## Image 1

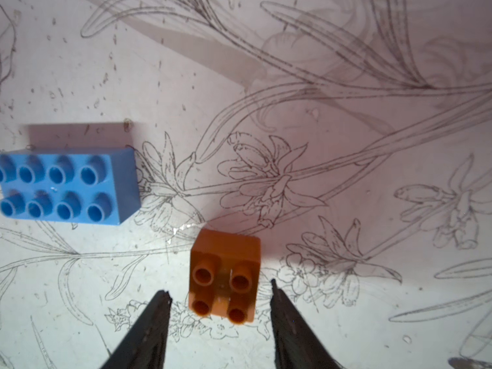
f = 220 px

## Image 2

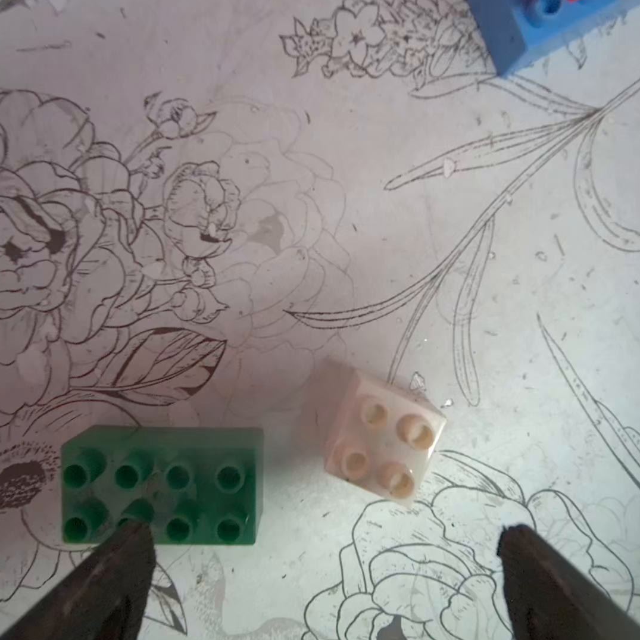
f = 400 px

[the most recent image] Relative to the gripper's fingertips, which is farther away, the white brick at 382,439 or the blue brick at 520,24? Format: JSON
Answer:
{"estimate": "blue brick"}
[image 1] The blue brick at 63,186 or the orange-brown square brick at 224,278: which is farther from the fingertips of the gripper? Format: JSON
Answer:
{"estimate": "blue brick"}
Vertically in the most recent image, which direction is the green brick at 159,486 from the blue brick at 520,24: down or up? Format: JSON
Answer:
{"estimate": "down"}
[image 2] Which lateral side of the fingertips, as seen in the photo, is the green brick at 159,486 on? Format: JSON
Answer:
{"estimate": "left"}
